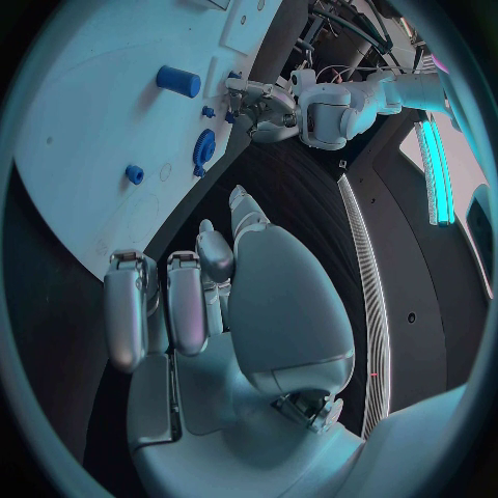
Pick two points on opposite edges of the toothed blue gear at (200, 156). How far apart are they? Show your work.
Real span ≈ 7.9 cm
Opposite edges: (194, 175), (211, 130)
Span in the image = √((211 − 194)² + (175 − 130)²) = 48 px
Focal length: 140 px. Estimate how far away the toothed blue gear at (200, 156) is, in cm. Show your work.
Distance = focal length × real span ÷ span in the image = 140 × 7.9 ÷ 48 = 23.0 cm
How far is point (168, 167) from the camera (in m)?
0.175
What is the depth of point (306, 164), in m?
1.920
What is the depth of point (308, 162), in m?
2.034
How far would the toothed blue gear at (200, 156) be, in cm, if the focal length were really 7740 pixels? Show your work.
Distance = focal length × real span ÷ span in the image = 7740 × 7.9 ÷ 48 = 1273.9 cm
